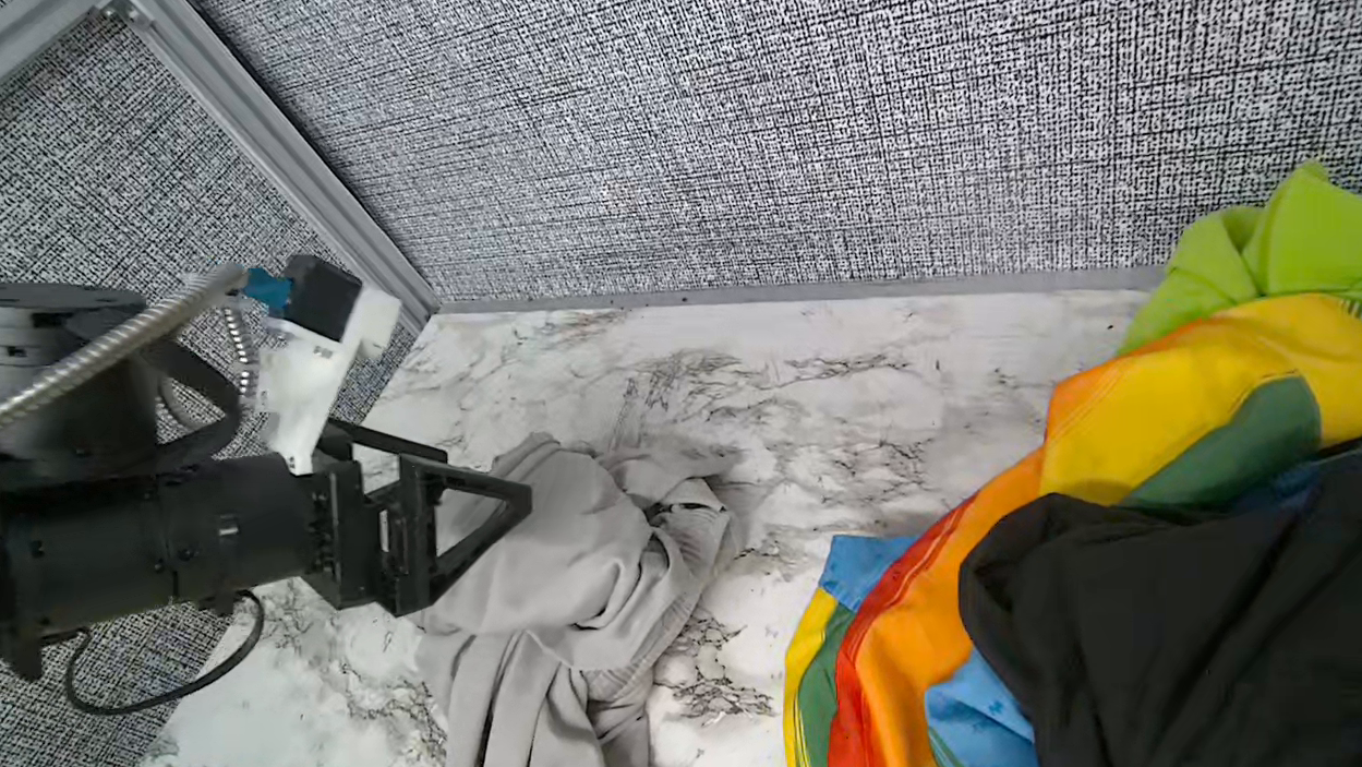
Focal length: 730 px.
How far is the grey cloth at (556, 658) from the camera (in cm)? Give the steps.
True size ≈ 15.2 cm
Opposite edges: (417, 622), (650, 683)
Size in pixels = sqrt((650 - 417)^2 + (683 - 622)^2) = 241 px
Depth = focal length * true size / size in pixels = 730 * 15.2 / 241 = 46.0 cm
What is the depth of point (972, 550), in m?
0.34
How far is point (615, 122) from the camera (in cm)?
62.3
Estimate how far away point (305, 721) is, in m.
0.58
